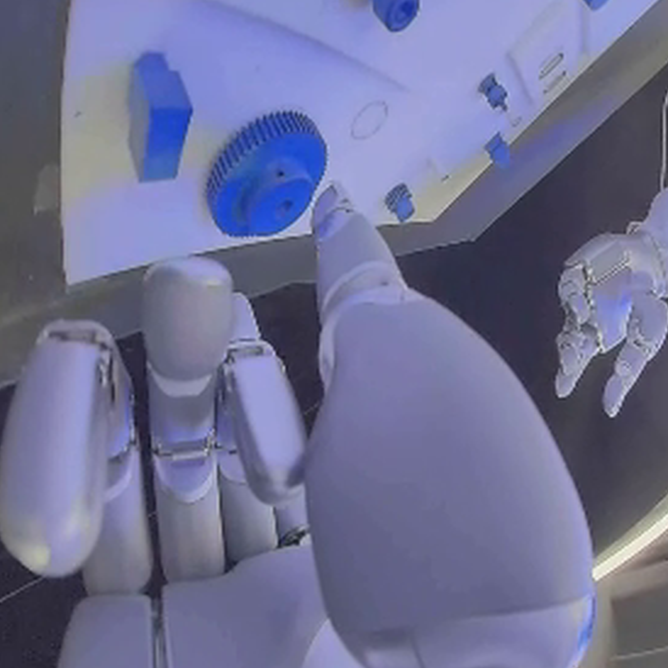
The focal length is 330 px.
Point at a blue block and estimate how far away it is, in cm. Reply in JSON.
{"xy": [159, 115], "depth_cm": 6.7}
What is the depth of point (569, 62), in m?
0.19
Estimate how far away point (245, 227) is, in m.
0.15
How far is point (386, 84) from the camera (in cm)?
14.2
